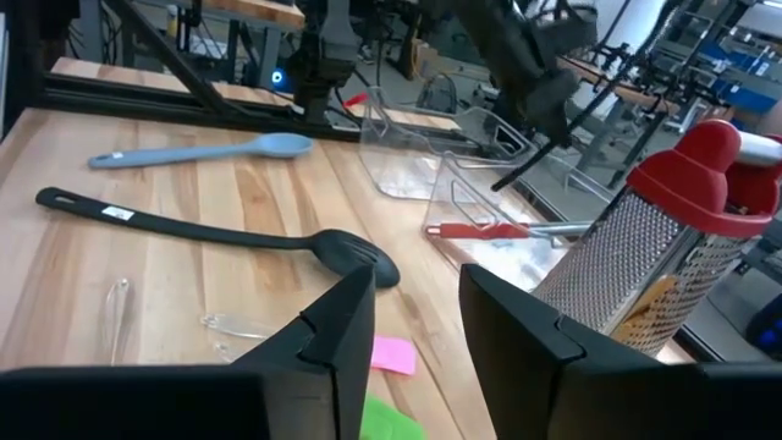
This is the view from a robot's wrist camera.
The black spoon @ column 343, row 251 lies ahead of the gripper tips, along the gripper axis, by 0.274 m.
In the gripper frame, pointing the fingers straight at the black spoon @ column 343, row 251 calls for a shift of 0.058 m to the left and 0.119 m down.
